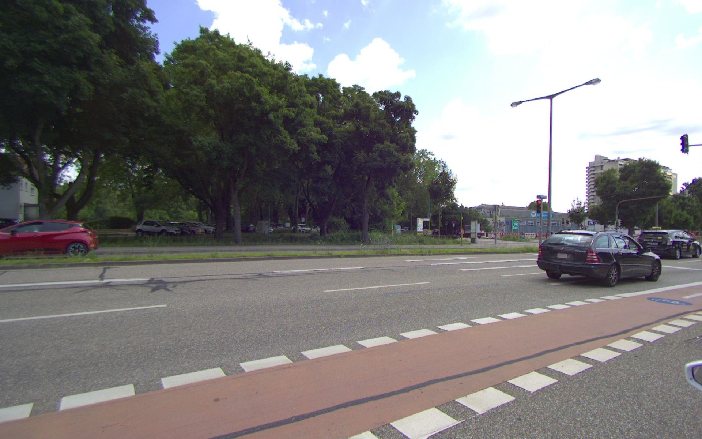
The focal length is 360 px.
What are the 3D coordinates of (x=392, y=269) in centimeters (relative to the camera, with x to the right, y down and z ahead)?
(115, 136, 1077)

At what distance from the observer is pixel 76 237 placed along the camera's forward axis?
1398 cm

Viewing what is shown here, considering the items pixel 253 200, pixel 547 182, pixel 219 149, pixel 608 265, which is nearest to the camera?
pixel 608 265

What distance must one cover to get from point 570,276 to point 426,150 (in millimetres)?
64476

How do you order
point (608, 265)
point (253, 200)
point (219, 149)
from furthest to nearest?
point (253, 200) → point (219, 149) → point (608, 265)

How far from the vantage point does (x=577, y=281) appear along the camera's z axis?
957cm

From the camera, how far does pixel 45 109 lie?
16.8m

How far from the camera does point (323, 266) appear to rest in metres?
11.0

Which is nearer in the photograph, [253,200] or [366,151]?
[366,151]

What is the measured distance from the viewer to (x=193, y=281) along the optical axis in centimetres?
805

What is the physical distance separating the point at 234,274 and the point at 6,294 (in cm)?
418

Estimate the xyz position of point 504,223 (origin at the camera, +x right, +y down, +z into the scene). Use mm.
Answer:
(25944, 283, 61872)

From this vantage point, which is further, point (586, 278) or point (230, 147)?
point (230, 147)

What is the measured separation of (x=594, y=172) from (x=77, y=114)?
203 ft

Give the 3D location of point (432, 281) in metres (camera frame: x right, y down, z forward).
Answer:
(1.95, 1.40, 8.87)

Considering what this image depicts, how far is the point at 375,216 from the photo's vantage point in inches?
2048

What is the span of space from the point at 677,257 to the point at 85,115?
101 ft

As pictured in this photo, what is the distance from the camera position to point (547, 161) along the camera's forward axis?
23.6 meters

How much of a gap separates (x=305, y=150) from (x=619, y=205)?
50.7 metres

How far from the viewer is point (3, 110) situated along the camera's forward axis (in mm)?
16153

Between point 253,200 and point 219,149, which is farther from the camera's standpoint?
point 253,200

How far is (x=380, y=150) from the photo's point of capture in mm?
25814

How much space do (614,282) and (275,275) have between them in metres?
8.93
